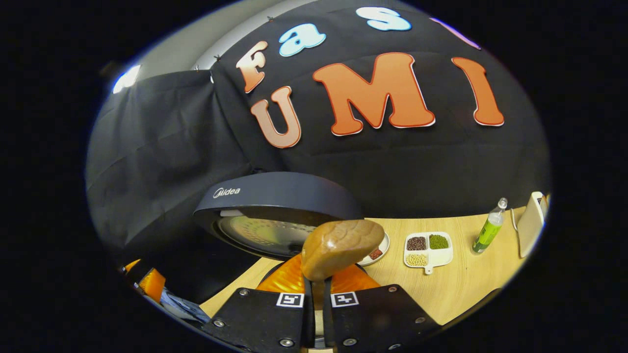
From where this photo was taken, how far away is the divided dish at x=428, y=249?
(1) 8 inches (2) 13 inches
2

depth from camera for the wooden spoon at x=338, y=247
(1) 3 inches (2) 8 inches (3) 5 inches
1

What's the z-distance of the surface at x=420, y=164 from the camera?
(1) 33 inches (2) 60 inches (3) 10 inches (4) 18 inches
4

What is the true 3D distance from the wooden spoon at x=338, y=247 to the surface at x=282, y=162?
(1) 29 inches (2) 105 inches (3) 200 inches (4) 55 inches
1

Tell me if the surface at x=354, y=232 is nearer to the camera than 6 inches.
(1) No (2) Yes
2

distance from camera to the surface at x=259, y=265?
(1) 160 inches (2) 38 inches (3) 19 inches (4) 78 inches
3

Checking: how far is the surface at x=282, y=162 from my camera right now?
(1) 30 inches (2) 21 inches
1

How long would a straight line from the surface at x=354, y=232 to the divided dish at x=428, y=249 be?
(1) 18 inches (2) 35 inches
1

